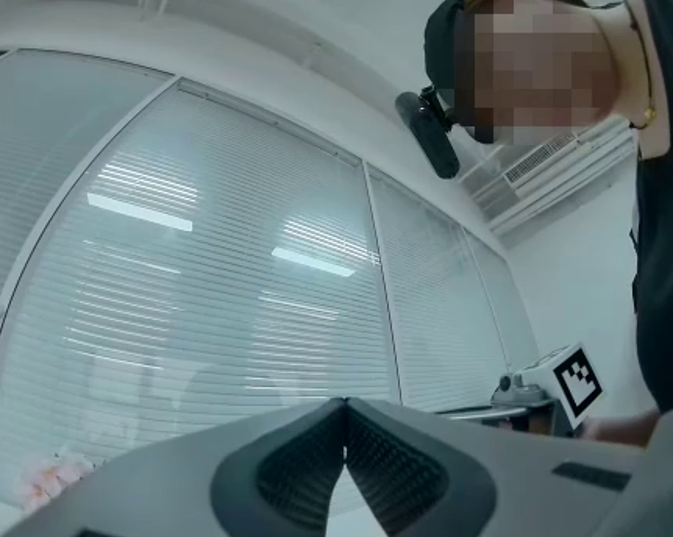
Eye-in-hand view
distance from camera to the surface at [333, 64]: 161 cm
foreground pick, the surface at [155, 355] vs the surface at [192, 267]: The surface at [155, 355]
camera range to the surface at [359, 71]: 165 cm
relative depth the surface at [336, 77] wrt the surface at [150, 336]: 127 cm
